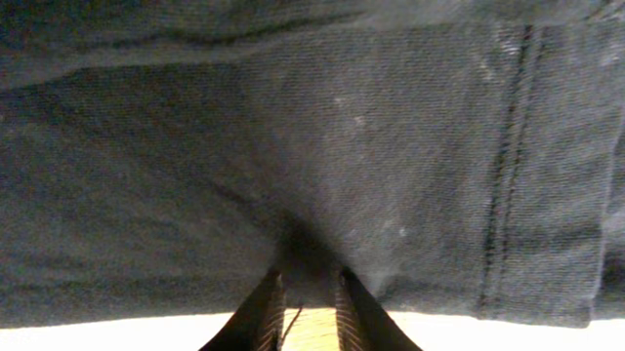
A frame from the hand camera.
Q1. Going by depth from the camera, is the point at (463, 131) the nearer one relative to the point at (425, 329)? (Y/N)
A1. Y

Q2. The point at (116, 324) is further than the point at (416, 36) by how much (cm)? Reply in plain English.
A2. About 4.0 centimetres further away.

Q3. Depth estimate for the point at (201, 260), please. (in cm) Reply in plain English.
A3. Depth: 8.7 centimetres.

Q4. How much distance separates the camera from the point at (587, 135) (cm)? Reply in plain English.
A4. Roughly 7.0 centimetres.

Q5. How far does the point at (152, 142) lie from the point of view of this shot (cm)? Reply in plain English.
A5. Estimated at 7.1 centimetres.

